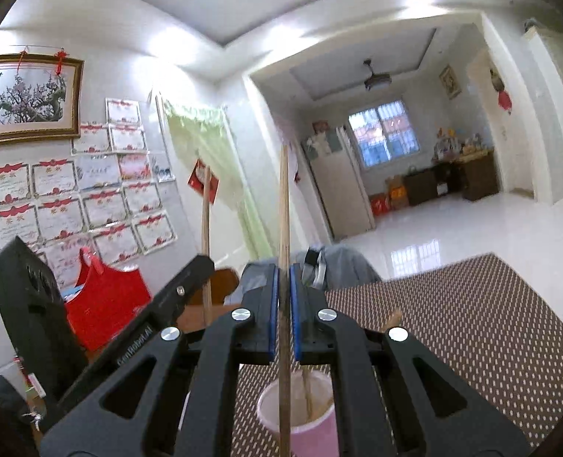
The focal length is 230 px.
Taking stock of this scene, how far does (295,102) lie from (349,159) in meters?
1.42

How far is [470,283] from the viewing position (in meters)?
0.34

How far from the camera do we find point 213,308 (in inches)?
28.52

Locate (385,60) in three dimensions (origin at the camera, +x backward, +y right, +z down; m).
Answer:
(-2.669, 1.687, -2.683)

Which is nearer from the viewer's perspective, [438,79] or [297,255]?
[297,255]

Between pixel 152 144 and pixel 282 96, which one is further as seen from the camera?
pixel 282 96

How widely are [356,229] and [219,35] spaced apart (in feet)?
10.65

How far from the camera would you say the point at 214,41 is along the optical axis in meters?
1.49

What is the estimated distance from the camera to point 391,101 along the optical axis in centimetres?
369.0

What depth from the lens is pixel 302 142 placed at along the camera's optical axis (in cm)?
349.7

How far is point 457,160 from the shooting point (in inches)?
104.78

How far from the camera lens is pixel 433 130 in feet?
11.43

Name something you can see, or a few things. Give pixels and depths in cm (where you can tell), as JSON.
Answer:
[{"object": "brown dotted mat", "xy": [468, 318]}, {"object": "pink cup", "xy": [316, 440]}, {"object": "red bag", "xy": [105, 303], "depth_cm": 64.3}]

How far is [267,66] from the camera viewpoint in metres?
1.96

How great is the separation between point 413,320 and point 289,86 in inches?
135.82

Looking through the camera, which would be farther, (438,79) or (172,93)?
(438,79)

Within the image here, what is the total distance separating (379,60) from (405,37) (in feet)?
2.35

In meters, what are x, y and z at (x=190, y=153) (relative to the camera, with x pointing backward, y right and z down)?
(-1.738, -0.764, -0.616)
